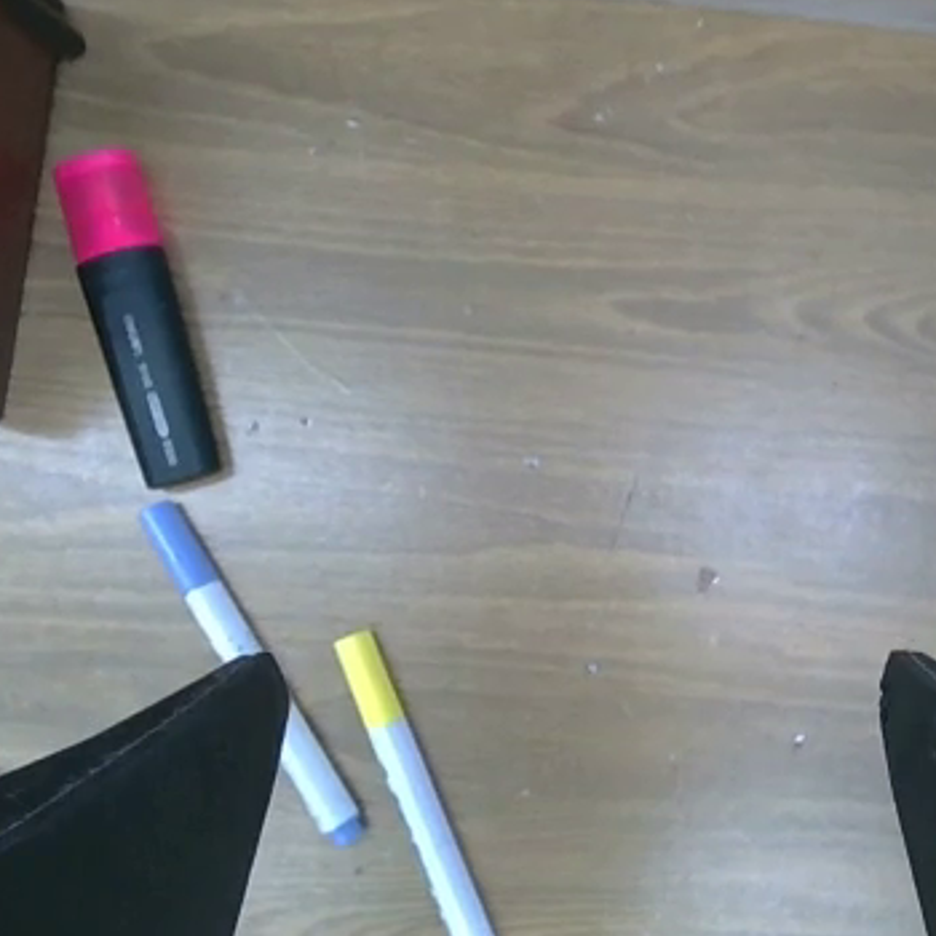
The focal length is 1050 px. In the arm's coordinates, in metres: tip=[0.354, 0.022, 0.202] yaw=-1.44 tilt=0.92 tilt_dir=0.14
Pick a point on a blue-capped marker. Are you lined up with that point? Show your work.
Blue-capped marker: pixel (330, 803)
Going straight down, the gripper lands at: (609, 630)
Gap right in the picture ~ -0.089 m
Gap up in the picture ~ -0.052 m
Picture right, in the arm's axes = (cos(yaw), sin(yaw)) = (cos(-1.44), sin(-1.44)) = (0.130, -0.991)
Picture up, in the arm's axes = (-sin(yaw), cos(yaw)) = (0.991, 0.130)
Move = gap right * picture right + gap up * picture up = -0.089 * (0.130, -0.991) + (-0.052) * (0.991, 0.130) = (-0.063, 0.081) m
New position = tip + move = (0.354, 0.022) + (-0.063, 0.081) = (0.291, 0.103) m
Length of the move = sqrt((-0.063)**2 + 0.081**2) = 0.103 m
Lined up (within 0.02 m)? 0.103 >= 0.02, so no
